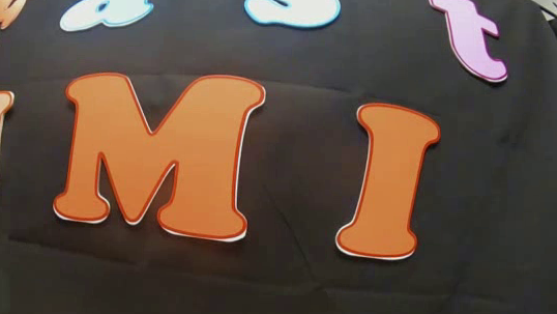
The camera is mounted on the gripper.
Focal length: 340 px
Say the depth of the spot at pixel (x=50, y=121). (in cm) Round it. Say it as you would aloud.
fifty-two centimetres

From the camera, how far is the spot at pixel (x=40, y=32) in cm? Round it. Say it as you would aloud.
fifty-six centimetres

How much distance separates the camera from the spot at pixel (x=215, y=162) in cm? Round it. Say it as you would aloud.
fifty-three centimetres

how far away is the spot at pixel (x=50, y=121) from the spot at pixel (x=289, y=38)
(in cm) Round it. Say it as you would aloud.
forty-six centimetres

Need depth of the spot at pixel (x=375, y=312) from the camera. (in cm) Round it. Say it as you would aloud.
fifty-three centimetres

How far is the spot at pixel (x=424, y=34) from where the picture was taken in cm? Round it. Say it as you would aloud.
fifty-nine centimetres

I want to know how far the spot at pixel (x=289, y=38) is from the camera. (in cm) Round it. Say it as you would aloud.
fifty-six centimetres

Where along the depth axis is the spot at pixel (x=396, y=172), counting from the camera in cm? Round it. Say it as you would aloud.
fifty-four centimetres

